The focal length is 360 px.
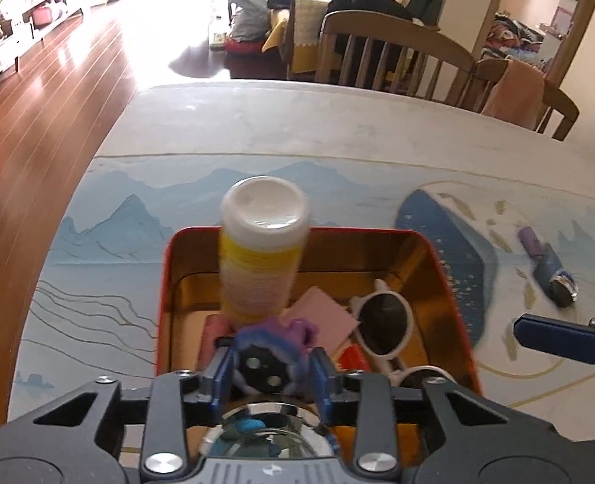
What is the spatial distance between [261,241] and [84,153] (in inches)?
68.36

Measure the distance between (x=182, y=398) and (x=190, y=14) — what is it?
11.200ft

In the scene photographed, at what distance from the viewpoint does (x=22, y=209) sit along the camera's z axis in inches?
48.42

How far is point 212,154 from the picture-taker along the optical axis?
0.378m

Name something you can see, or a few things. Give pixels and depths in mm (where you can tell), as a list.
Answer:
- wood floor (8, 140): 1510 mm
- pink stick (211, 334): 222 mm
- white cap (265, 208): 176 mm
- purple toy (271, 358): 188 mm
- shiny round lid (271, 436)
- red tin box (440, 283): 238 mm

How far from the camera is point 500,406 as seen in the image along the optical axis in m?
0.074

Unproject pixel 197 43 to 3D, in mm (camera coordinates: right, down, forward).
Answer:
(-756, -1588, 2510)

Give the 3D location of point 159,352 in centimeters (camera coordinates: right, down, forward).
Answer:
(-7.2, 5.7, 17.5)

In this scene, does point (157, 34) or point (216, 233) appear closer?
point (216, 233)

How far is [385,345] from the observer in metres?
0.235

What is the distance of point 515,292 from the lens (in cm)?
32.7

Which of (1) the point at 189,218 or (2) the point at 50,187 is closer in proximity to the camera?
(1) the point at 189,218

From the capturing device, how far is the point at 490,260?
0.347 meters

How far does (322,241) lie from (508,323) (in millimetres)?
205

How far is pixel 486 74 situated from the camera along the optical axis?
0.885 meters

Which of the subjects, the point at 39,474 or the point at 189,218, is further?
the point at 189,218

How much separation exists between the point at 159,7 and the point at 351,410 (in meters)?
4.289

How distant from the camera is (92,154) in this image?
1522 millimetres
